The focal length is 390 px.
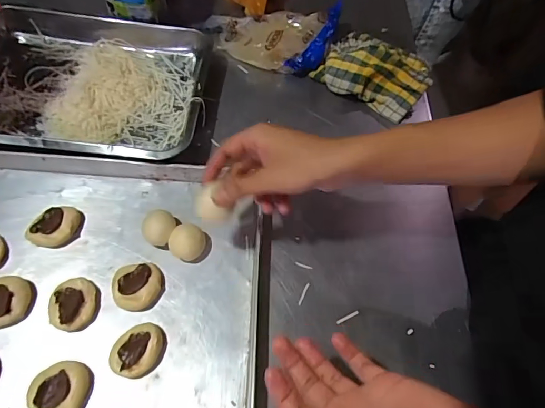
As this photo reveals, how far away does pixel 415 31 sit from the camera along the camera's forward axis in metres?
0.972

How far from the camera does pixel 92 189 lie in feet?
1.638

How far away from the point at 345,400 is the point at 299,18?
0.550 meters

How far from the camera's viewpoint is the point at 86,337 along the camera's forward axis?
41.5 centimetres

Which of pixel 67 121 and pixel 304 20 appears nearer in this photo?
pixel 67 121

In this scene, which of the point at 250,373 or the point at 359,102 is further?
the point at 359,102

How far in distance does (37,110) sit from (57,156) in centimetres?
11.1

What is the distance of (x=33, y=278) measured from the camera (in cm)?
44.1

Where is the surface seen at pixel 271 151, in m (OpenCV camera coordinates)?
(-0.001, -0.050, 0.374)

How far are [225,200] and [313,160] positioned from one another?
96 mm

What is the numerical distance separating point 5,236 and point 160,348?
0.232m

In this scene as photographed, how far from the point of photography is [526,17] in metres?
1.600

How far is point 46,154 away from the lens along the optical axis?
48.9cm

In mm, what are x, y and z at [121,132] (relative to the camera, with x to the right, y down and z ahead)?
(-209, -99, 542)

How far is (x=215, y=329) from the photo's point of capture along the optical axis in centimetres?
42.9

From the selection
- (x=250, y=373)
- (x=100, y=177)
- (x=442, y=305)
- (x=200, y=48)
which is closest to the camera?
(x=250, y=373)

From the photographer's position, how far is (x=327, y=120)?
601 mm

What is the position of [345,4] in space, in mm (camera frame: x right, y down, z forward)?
(172, -472, 925)

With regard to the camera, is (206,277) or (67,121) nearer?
(206,277)

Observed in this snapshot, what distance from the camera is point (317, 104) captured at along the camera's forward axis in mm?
615

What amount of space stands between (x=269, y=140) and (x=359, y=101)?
286 mm

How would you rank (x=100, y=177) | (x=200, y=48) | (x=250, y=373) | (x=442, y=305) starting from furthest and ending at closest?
1. (x=200, y=48)
2. (x=100, y=177)
3. (x=442, y=305)
4. (x=250, y=373)

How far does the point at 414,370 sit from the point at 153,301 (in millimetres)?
294
